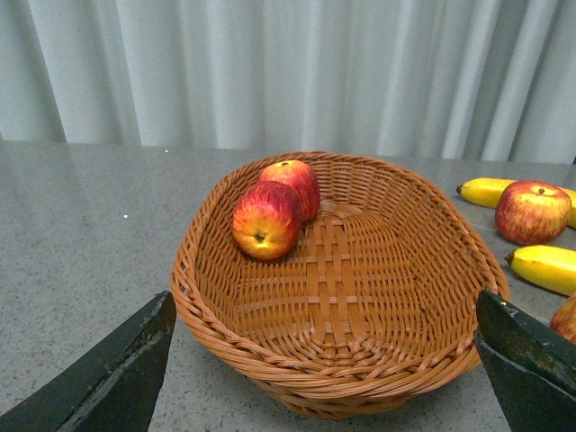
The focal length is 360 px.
Between the apple basket at pixel [342, 379] and pixel [88, 127], the lens is nearest to the apple basket at pixel [342, 379].
For pixel [392, 184] versus pixel [54, 128], the deeper object is pixel [54, 128].
As the crow flies, pixel [330, 32] to the apple basket at pixel [342, 379] is 57.0cm.
When the woven brown wicker basket at pixel [333, 396] and pixel [330, 32] are compared by distance to the camera, the closer is the woven brown wicker basket at pixel [333, 396].
Between pixel [531, 266] and pixel [96, 140], the one that comes first in depth is pixel [531, 266].
